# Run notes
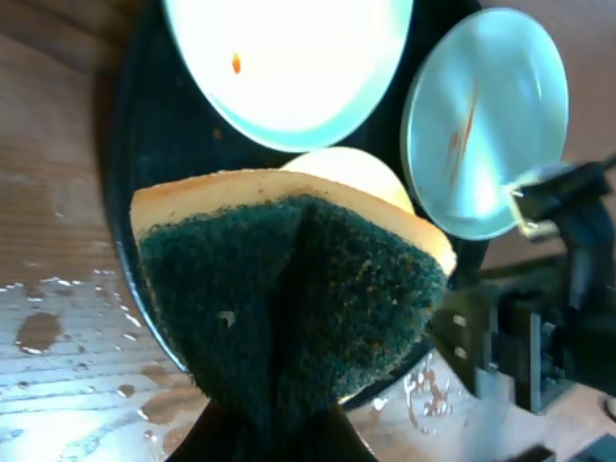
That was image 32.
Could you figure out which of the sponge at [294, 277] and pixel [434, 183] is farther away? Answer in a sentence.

Pixel [434, 183] sits farther back.

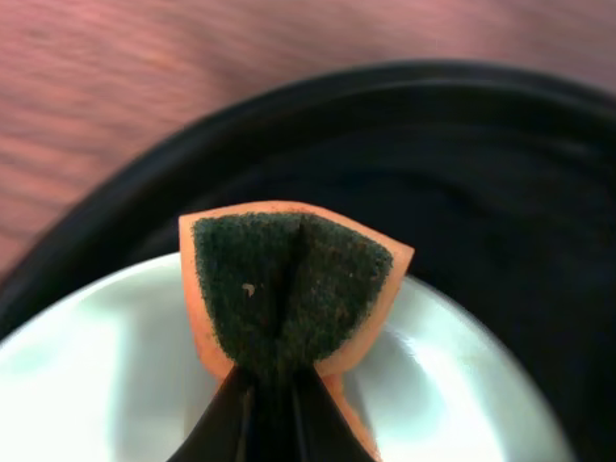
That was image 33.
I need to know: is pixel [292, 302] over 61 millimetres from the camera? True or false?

true

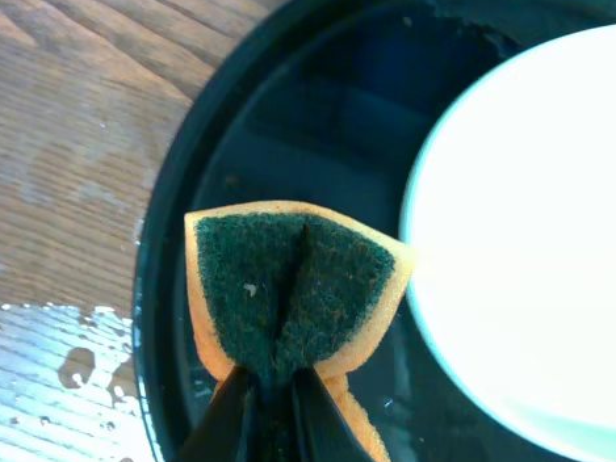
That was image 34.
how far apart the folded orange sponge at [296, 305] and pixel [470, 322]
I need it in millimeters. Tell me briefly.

Straight line: 119 millimetres.

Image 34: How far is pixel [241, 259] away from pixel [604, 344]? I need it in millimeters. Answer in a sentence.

I'd say 178 millimetres.

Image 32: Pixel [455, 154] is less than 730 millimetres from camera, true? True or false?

true

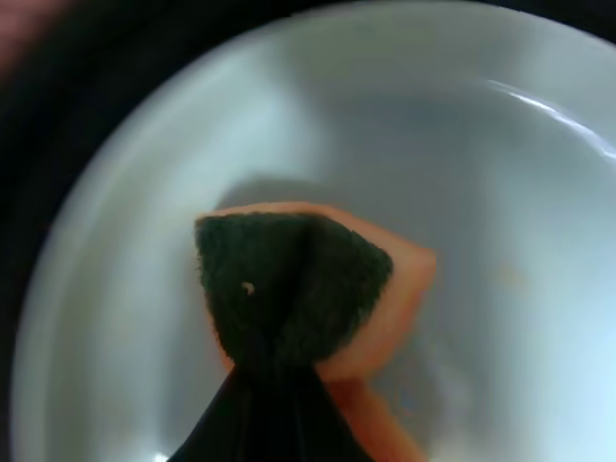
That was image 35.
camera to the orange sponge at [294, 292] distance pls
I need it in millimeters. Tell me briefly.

About 91 millimetres.

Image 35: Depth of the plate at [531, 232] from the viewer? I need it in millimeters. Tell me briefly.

Roughly 124 millimetres.

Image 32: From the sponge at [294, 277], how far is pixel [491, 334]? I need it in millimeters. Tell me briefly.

211 millimetres or so.

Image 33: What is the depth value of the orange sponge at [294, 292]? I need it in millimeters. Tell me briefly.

Around 96 millimetres.

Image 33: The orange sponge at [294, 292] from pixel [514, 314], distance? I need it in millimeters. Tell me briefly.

Roughly 101 millimetres in a straight line.

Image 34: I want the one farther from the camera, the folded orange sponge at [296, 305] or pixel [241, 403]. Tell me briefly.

The folded orange sponge at [296, 305].

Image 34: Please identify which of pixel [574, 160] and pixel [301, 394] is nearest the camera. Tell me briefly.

Pixel [301, 394].

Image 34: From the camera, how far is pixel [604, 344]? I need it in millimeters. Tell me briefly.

Close to 193 millimetres.

